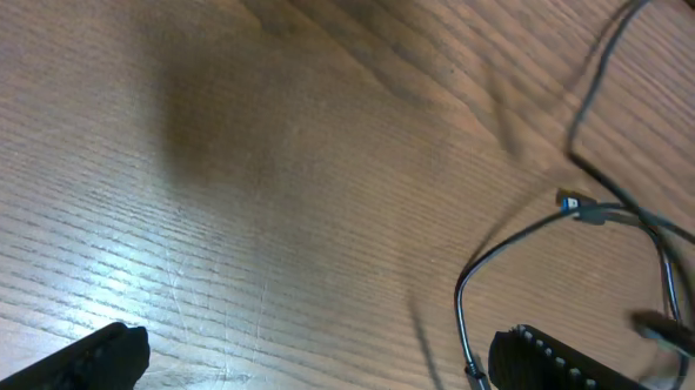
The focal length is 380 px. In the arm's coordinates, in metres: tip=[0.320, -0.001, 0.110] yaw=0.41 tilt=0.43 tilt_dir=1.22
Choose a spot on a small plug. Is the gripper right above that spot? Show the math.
Small plug: at (476, 376)
Where the gripper would land: (251, 242)
Error right in the image: about 0.157 m
Error up in the image: about -0.108 m
Image right, in the arm's axes = (cos(yaw), sin(yaw)) = (cos(0.41), sin(0.41)) = (0.917, 0.399)
Image up, in the arm's axes = (-sin(yaw), cos(yaw)) = (-0.399, 0.917)
Move = error right * image right + error up * image up = 0.157 * (0.917, 0.399) + (-0.108) * (-0.399, 0.917) = (0.187, -0.036) m
New position = tip + move = (0.320, -0.001) + (0.187, -0.036) = (0.507, -0.037) m
Distance to move = sqrt(0.187^2 + (-0.036)^2) = 0.190 m
Lined up (within 0.02 m)? 0.190 >= 0.02, so no
